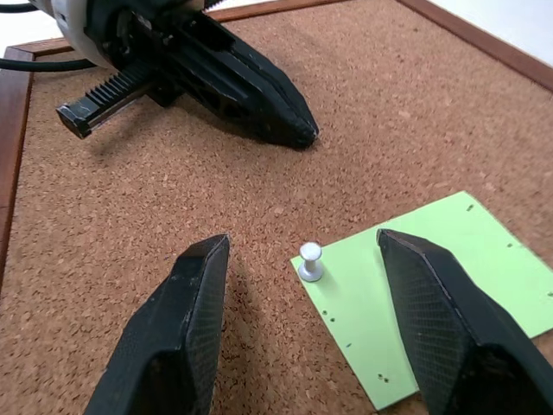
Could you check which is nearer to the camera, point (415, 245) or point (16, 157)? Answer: Point (415, 245).
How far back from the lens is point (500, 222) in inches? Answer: Approximately 4.9 inches.
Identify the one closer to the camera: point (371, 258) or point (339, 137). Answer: Point (371, 258).
